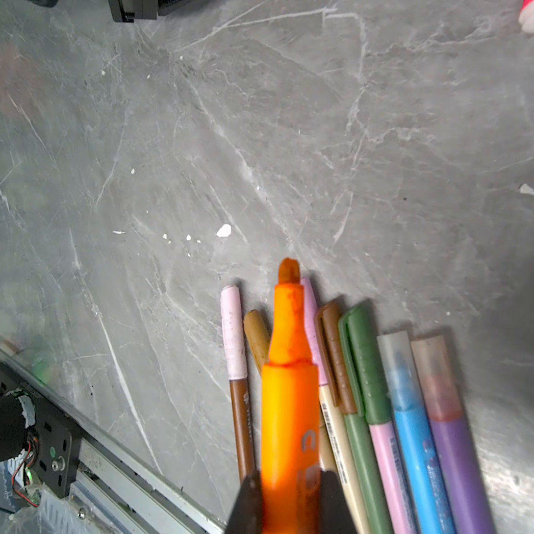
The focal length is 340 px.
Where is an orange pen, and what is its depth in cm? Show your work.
Pixel: (292, 413)
Edges: (262, 435), (317, 435)
Size in pixels = 317 − 262 = 55 px
True size ≈ 1.3 cm
Distance = focal length × true size ÷ size in pixels = 340 × 1.3 ÷ 55 = 8.0 cm
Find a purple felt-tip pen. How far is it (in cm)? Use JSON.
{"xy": [445, 413], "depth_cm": 16.0}
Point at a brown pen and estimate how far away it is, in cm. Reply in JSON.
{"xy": [231, 309], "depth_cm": 22.7}
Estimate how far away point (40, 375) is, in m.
0.39
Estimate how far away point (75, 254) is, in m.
0.35
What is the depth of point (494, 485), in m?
0.16
